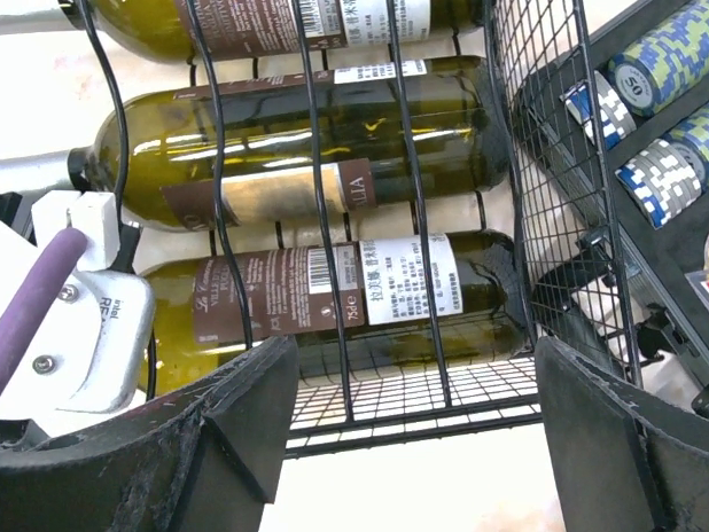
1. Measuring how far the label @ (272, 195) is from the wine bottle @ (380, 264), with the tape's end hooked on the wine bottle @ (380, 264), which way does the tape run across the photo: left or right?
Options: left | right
left
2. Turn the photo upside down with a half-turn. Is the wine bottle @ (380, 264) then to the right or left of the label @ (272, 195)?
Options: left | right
left
